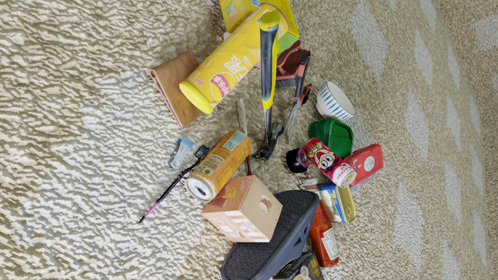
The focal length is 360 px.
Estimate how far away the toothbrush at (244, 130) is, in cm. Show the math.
Opposite edges: (239, 98), (250, 174)
Actual size across the view: about 15.8 cm
Size in pixels = sqrt((250 - 239)^2 + (174 - 98)^2) = 77 px
Distance from the camera = focal length * actual size / size in pixels = 360 * 15.8 / 77 = 73.9 cm
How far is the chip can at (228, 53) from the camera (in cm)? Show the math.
Opposite edges: (281, 12), (190, 102)
Actual size across the view: about 22.3 cm
Size in pixels = sqrt((281 - 190)^2 + (102 - 12)^2) = 128 px
Distance from the camera = focal length * actual size / size in pixels = 360 * 22.3 / 128 = 62.7 cm
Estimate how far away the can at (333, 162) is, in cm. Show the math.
Opposite edges: (305, 144), (352, 182)
Actual size across the view: about 14.2 cm
Size in pixels = sqrt((352 - 305)^2 + (182 - 144)^2) = 60 px
Distance from the camera = focal length * actual size / size in pixels = 360 * 14.2 / 60 = 85.2 cm
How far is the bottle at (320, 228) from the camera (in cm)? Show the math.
Opposite edges: (310, 177), (328, 267)
Actual size across the view: about 21.5 cm
Size in pixels = sqrt((328 - 310)^2 + (267 - 177)^2) = 92 px
Distance from the camera = focal length * actual size / size in pixels = 360 * 21.5 / 92 = 84.1 cm
